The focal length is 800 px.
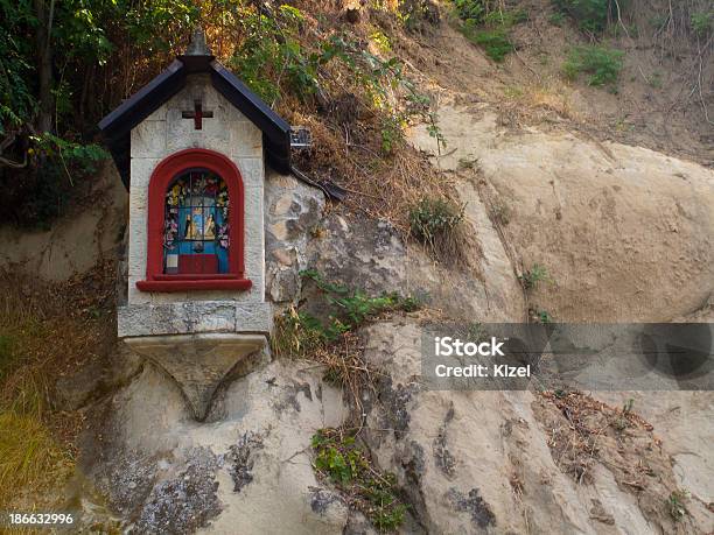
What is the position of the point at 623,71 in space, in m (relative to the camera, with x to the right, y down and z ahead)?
(5.04, -3.71, 15.05)

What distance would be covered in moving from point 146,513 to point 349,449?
6.24 ft

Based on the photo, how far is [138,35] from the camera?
9930mm

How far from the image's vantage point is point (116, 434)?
25.9 ft

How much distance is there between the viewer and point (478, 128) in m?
12.3

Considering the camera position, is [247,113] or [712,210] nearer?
[247,113]

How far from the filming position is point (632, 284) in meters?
10.5

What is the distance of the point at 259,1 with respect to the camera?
36.1 ft

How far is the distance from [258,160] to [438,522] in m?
3.86

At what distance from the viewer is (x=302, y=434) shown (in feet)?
24.8

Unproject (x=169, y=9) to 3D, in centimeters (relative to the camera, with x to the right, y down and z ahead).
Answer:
(-230, -317, 979)

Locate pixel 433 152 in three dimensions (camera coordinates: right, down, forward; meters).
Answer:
(1.12, -1.70, 11.71)

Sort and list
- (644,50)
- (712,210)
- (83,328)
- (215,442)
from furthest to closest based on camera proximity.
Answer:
1. (644,50)
2. (712,210)
3. (83,328)
4. (215,442)

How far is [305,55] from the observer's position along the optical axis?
11172 mm

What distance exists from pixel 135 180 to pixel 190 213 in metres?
0.62

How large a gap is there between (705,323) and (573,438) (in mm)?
2882

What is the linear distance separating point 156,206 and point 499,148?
591 cm

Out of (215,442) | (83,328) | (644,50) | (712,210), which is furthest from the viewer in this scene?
(644,50)

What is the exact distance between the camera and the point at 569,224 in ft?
35.6

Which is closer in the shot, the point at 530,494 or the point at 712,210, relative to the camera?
the point at 530,494

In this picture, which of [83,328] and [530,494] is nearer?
[530,494]

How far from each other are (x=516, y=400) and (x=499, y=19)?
33.6ft

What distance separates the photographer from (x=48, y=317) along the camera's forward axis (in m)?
9.27
